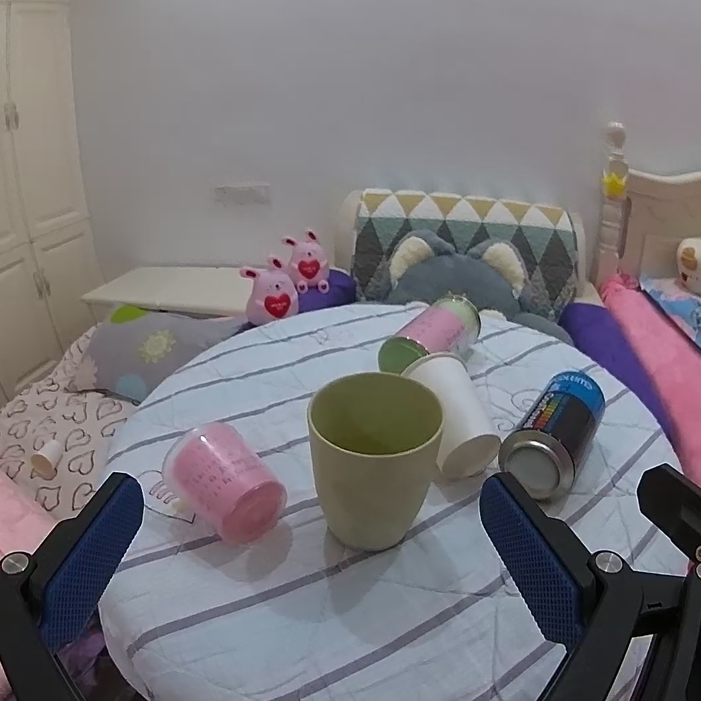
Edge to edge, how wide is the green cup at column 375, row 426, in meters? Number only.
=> 0.067
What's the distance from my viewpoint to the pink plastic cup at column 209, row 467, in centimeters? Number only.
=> 24.9
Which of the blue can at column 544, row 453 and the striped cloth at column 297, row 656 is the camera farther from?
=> blue can
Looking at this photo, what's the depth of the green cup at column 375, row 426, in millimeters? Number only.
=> 258
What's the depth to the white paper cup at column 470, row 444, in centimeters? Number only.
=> 27.1
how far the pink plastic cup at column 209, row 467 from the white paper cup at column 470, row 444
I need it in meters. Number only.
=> 0.180
